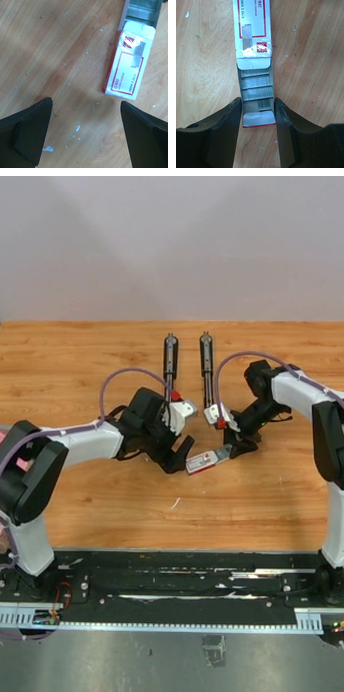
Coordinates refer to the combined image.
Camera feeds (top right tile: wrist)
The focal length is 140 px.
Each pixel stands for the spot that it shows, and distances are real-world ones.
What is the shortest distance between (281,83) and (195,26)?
0.116 metres

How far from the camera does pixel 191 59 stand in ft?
0.519

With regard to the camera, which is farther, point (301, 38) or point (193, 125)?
point (301, 38)

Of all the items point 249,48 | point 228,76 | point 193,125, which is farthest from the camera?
point 228,76

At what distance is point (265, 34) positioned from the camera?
0.444ft

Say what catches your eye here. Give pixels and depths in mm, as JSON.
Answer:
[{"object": "staples", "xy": [255, 82], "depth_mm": 149}, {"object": "glossy red-and-white staple box", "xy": [252, 24], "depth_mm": 135}]

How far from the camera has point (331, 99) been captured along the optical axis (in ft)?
0.510

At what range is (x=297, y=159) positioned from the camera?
6.1 centimetres

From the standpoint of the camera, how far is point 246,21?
5.30 inches

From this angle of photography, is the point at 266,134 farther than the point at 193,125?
Yes

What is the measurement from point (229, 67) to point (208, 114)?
63mm

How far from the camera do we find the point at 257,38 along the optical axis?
13.6 cm

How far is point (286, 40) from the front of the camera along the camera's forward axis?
15.0 cm

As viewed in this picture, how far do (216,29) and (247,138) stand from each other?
133 millimetres

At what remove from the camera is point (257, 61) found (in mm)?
138

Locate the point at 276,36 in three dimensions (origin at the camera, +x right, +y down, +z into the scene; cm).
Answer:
(1.8, -5.3, 15.0)

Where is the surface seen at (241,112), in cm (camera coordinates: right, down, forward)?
(-2.0, 3.1, 14.9)

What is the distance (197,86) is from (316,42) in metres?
0.145
